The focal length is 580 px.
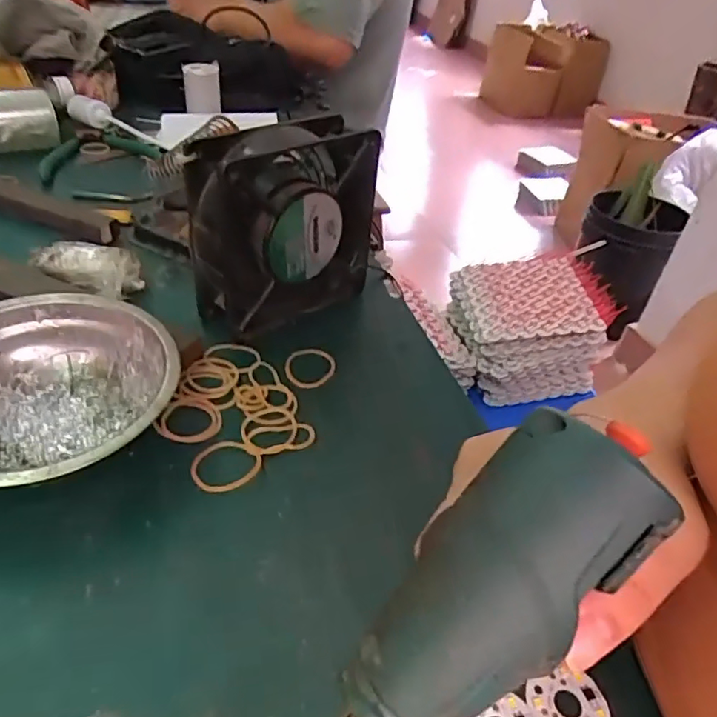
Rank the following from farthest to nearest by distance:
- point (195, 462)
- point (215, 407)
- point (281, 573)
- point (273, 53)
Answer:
point (273, 53) > point (215, 407) > point (195, 462) > point (281, 573)

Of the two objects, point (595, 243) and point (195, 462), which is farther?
point (595, 243)

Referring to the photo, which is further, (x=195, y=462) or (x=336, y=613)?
(x=195, y=462)

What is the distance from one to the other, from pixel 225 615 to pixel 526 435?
0.158 meters

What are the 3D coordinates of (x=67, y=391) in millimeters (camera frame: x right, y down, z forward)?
(-160, 18, 318)

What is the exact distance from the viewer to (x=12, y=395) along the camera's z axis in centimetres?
31.1

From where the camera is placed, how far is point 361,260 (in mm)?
423

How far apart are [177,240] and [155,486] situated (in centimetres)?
23.1

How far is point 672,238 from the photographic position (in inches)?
61.75

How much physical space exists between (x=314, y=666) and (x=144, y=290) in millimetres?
282

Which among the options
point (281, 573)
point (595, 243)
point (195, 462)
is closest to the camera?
point (281, 573)

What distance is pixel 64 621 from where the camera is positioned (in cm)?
22.7

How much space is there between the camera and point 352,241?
0.411m

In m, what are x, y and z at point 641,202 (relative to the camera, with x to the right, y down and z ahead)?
(0.858, -0.472, 1.755)

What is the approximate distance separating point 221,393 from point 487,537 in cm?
22.7

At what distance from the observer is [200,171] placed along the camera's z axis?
33.0 cm

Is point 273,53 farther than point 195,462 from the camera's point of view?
Yes

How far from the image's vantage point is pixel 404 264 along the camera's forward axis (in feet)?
9.474

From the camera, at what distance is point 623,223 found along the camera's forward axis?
1.698 m

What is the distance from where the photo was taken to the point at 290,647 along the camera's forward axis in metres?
0.227

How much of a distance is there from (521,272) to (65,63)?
0.819 metres

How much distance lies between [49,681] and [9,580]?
0.051 metres

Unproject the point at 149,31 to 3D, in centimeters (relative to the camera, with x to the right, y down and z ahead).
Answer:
(-29.7, -46.6, 82.6)
